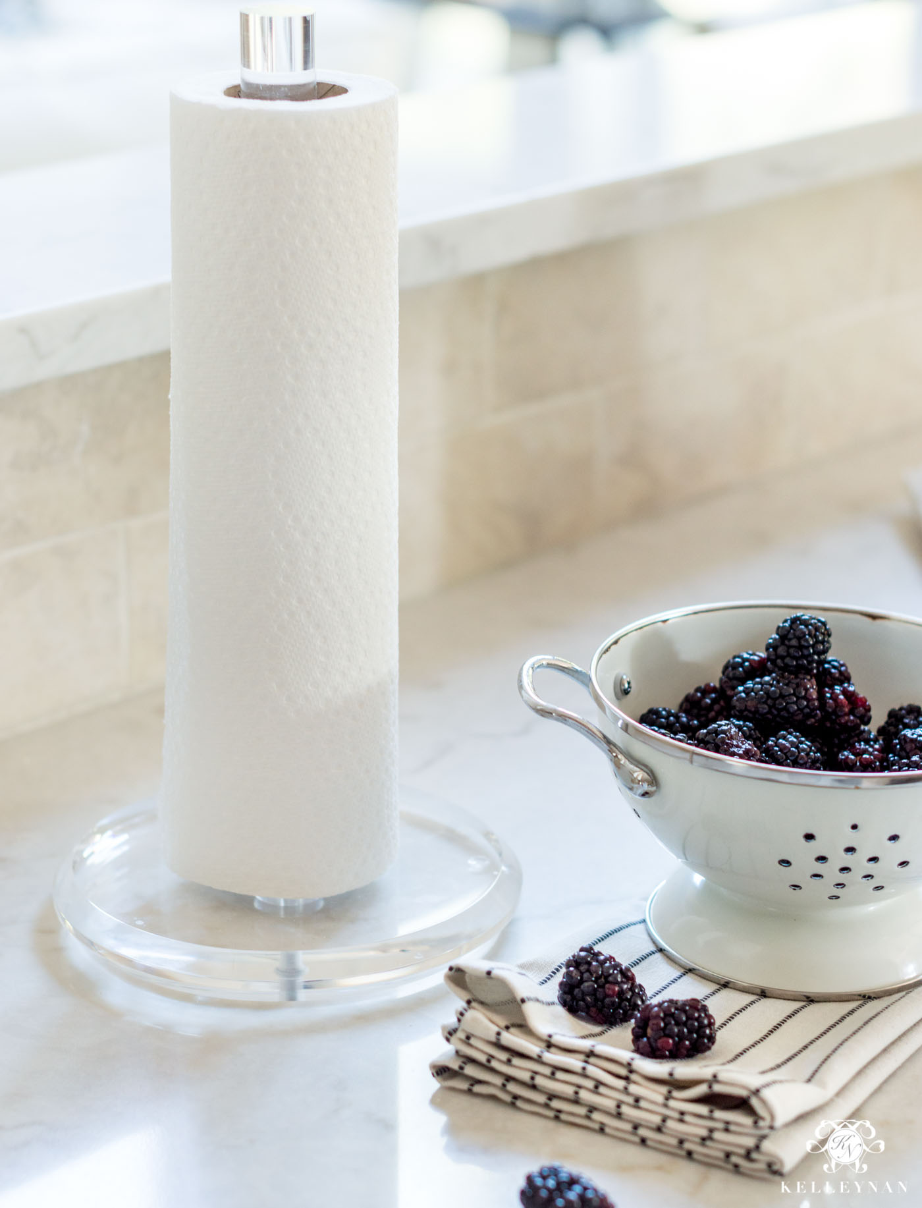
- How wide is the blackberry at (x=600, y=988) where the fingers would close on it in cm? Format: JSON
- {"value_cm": 2.1}
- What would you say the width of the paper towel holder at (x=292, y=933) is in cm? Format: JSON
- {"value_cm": 15.0}
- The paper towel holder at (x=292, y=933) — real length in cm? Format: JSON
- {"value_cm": 35.8}
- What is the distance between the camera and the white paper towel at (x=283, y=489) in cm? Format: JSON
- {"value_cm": 83.4}
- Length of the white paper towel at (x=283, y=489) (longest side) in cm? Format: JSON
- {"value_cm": 27.0}
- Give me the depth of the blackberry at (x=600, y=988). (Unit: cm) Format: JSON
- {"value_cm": 82.6}
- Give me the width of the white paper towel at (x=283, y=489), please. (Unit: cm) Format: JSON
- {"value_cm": 7.4}
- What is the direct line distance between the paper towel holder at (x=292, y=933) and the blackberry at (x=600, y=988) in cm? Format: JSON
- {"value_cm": 12.4}
